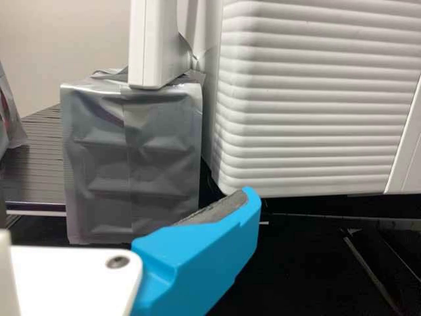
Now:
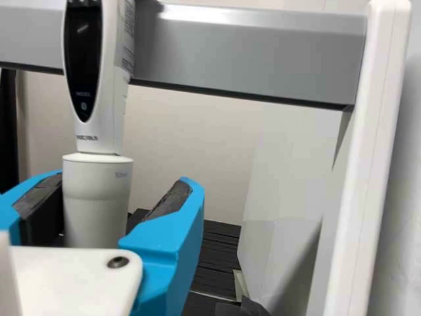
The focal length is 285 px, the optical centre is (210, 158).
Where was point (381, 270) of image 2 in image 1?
out of view
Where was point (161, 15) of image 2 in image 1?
out of view
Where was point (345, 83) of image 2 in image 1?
out of view
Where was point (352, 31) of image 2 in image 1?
out of view
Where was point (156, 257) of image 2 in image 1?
on the gripper
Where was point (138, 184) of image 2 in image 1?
hidden
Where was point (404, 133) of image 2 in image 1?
out of view
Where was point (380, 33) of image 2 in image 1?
out of view
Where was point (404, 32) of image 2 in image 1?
out of view
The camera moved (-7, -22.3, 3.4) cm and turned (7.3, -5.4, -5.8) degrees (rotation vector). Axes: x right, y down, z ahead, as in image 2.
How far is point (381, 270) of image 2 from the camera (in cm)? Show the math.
Match in image 1: out of view, so can't triangulate
Depth by eye ≈ 18.1 cm
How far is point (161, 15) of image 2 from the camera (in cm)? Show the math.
Match in image 1: out of view, so can't triangulate
Depth by eye ≈ 17.3 cm
